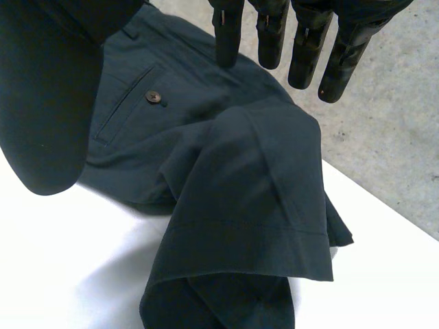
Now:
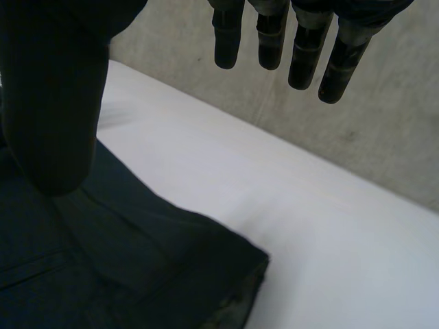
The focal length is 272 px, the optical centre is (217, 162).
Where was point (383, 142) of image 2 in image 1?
[368, 146]
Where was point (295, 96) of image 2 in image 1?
[300, 93]
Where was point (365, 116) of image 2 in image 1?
[358, 120]
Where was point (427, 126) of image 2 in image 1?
[407, 137]
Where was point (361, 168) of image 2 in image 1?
[345, 166]
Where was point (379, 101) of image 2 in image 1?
[372, 109]
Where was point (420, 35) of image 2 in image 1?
[414, 59]
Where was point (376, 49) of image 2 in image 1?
[378, 64]
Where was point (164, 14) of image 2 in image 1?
out of view
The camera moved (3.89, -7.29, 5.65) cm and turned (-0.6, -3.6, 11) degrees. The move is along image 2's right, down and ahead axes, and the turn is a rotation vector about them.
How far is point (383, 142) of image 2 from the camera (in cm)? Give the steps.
Match in image 1: (368, 146)
Lens distortion: small
Corrected for the turn = (368, 146) rotated by (0.6, 3.6, -11) degrees = (385, 111)
Parallax in y = 111 - 142 = -31 px
Pixels from centre = 111 - 162 = -51 px
Depth = (focal length * move down - pixels from centre * move ahead) / parallax = (272 * (-7.29) - (-51) * 5.65) / (-31) = (-1982.88 - (-288.15)) / (-31) = -1694.73 / (-31) = 54.7 cm
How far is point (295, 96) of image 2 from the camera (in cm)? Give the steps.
Match in image 1: (300, 93)
Lens distortion: small
Corrected for the turn = (300, 93) rotated by (0.6, 3.6, -11) degrees = (304, 72)
Parallax in y = 72 - 96 = -24 px
Pixels from centre = 72 - 162 = -90 px
Depth = (focal length * move down - pixels from centre * move ahead) / parallax = (272 * (-7.29) - (-90) * 5.65) / (-24) = (-1982.88 - (-508.5)) / (-24) = -1474.38 / (-24) = 61.4 cm
